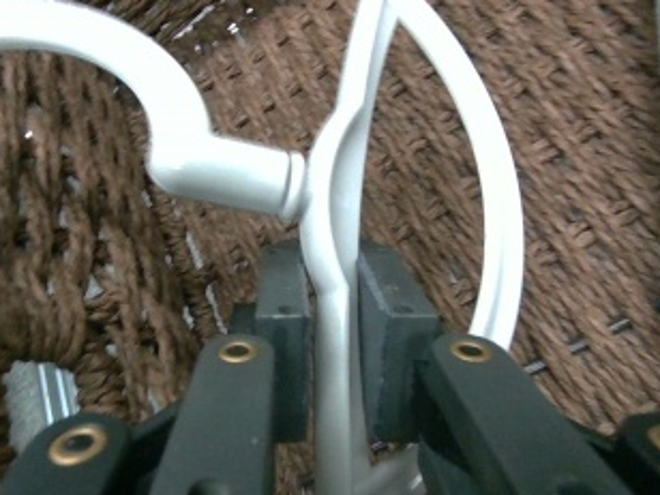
* **camera range to the hook at x=48, y=31:** 8 centimeters.
* **the spot at pixel x=200, y=168 observed depth:** 7 centimeters.
* **camera-nearest of the spot at pixel x=103, y=9 and the spot at pixel x=643, y=305:** The spot at pixel x=643, y=305.
